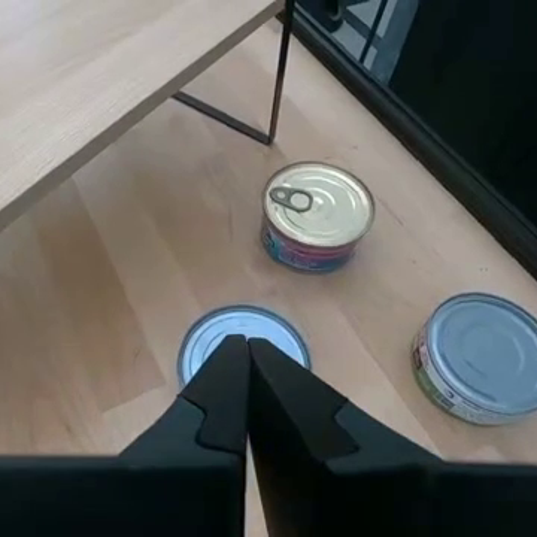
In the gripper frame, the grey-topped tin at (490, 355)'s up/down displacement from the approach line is 10.2 cm down.
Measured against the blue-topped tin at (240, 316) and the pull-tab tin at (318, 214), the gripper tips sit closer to the blue-topped tin.
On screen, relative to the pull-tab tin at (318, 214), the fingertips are lower.
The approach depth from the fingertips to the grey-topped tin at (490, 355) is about 17.2 cm.
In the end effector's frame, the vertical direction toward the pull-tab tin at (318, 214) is down.
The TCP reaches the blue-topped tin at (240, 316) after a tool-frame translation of 1.3 cm right, 8.6 cm down and 19.5 cm forward.
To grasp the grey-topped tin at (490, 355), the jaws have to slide right.
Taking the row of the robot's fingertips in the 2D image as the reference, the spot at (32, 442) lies below it.
